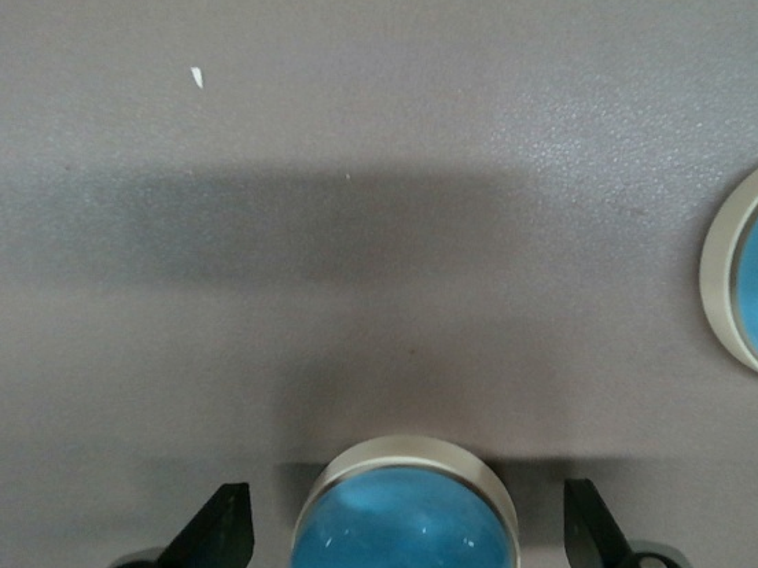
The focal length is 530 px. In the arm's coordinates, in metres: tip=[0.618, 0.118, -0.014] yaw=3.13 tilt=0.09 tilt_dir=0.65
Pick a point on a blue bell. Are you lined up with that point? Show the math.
Blue bell: at (404, 549)
Spot straight below the gripper: (407, 490)
Gap right in the image ≈ 0.005 m
Gap up in the image ≈ 0.010 m, ignoring height (the point only appears below the landing spot because of the viewpoint)
Image right, in the arm's axes = (cos(yaw), sin(yaw)) = (cos(3.13), sin(3.13)) = (-1.000, 0.012)
Image up, in the arm's axes = (-sin(yaw), cos(yaw)) = (-0.012, -1.000)
Move = gap right × image right + gap up × image up = 0.005 × (-1.000, 0.012) + 0.010 × (-0.012, -1.000) = (-0.005, -0.010) m
Goal = tip + move = (0.618, 0.118) + (-0.005, -0.010) = (0.613, 0.108) m
Distance to move = √((-0.005)² + (-0.010)²) = 0.011 m
Lined up (within 0.02 m)? 0.011 < 0.02, so yes
